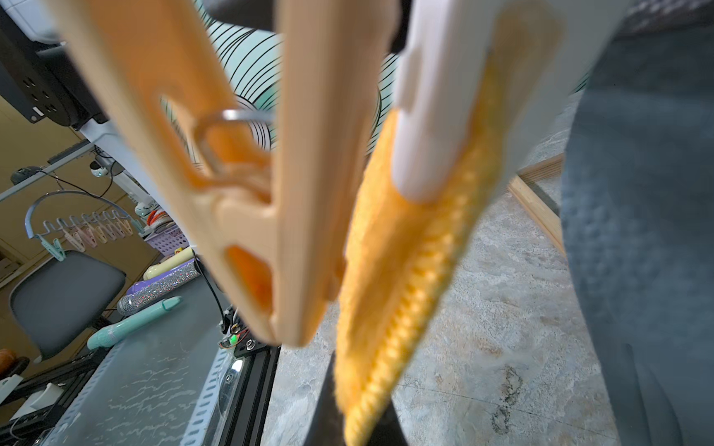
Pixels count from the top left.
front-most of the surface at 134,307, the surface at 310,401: the surface at 310,401
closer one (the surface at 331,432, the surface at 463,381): the surface at 331,432
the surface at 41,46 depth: 265 millimeters
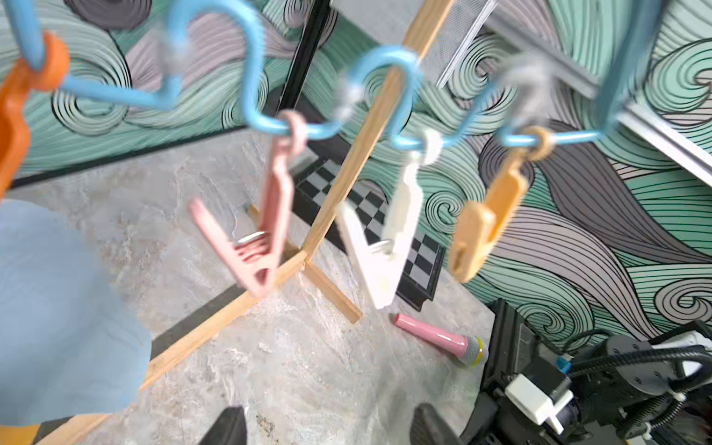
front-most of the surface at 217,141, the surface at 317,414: the surface at 317,414
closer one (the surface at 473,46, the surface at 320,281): the surface at 320,281
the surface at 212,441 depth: 71 millimeters
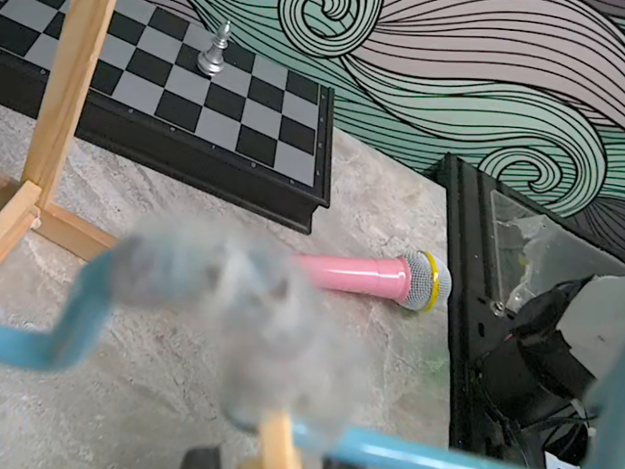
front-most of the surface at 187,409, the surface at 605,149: the surface at 187,409
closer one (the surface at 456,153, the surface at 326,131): the surface at 326,131
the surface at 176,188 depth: 552 millimeters
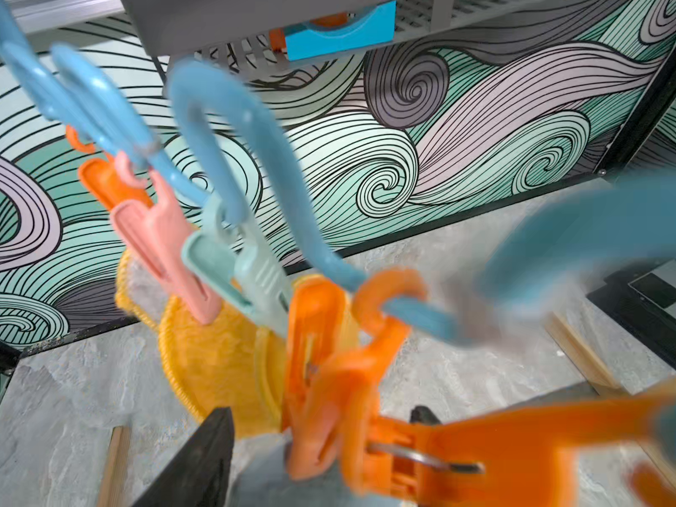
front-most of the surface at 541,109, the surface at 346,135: the surface at 346,135
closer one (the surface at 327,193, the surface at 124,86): the surface at 124,86
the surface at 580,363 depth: 379 millimeters
